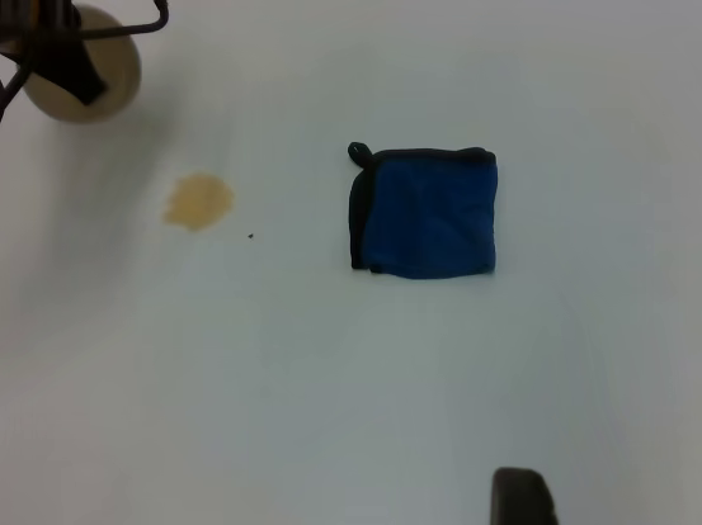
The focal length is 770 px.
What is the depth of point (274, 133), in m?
0.641
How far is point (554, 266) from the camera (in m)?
0.562
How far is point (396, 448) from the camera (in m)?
0.496
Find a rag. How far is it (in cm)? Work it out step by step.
Position in the image: (425, 213)
Endpoints: (350, 209), (493, 213)
Span in the image = √((493 - 350)² + (213 - 209)²) = 143 px
Real span ≈ 10.8 cm
Depth = focal length × real span / span in the image = 770 × 10.8 / 143 = 58.2 cm
